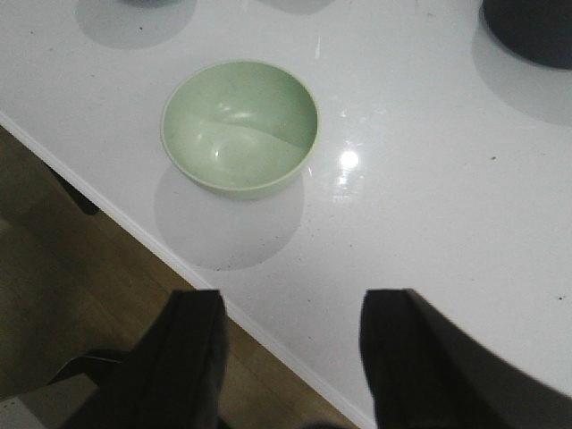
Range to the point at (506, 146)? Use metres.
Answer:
0.433 metres.
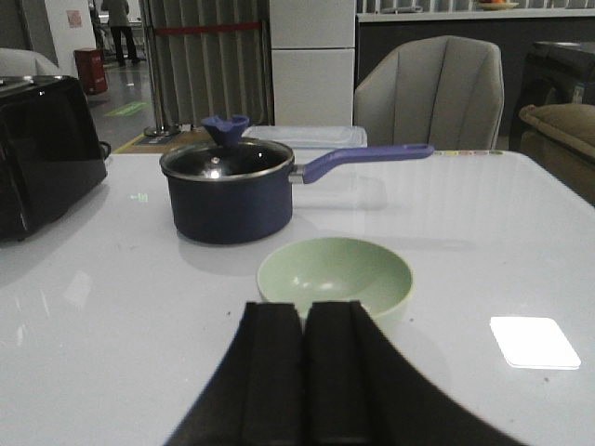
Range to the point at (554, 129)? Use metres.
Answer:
1.490 metres.
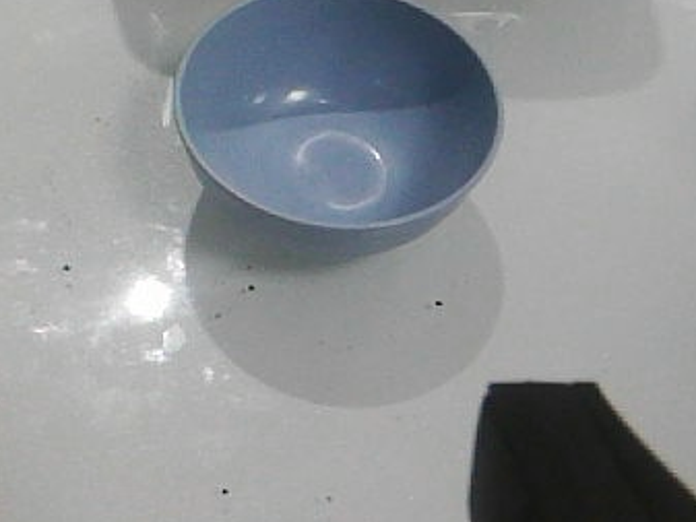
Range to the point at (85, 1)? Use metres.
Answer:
0.513 metres.
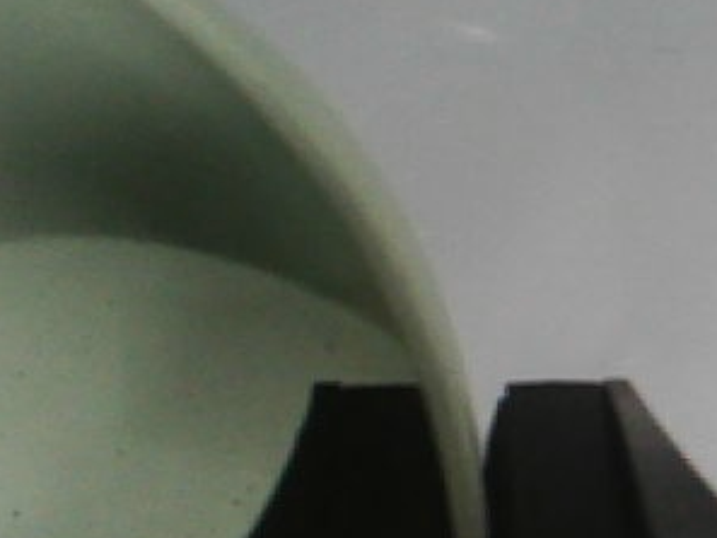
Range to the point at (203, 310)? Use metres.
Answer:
0.171 metres.
